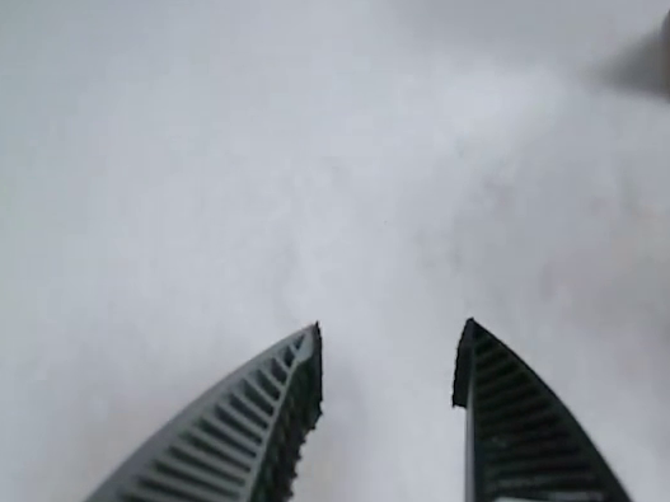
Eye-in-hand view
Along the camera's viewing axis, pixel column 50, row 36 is 27.1 centimeters out.
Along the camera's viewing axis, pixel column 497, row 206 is 19.0 centimeters out.
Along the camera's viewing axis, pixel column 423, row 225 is 19.2 centimeters out.
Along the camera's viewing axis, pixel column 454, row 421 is 16.4 centimeters out.
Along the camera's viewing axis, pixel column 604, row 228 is 18.1 centimeters out.
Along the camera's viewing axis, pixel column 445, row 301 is 18.0 centimeters out.
